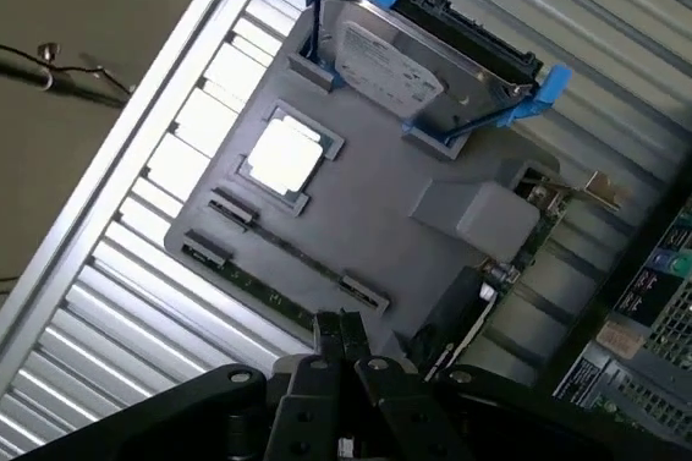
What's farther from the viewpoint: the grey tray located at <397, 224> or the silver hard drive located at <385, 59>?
the grey tray
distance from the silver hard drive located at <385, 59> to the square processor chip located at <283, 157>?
~11.4 centimeters
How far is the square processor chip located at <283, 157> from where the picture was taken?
~33.3 centimeters
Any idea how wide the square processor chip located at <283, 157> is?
~4.3 centimeters
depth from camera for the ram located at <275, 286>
~35.0 centimeters
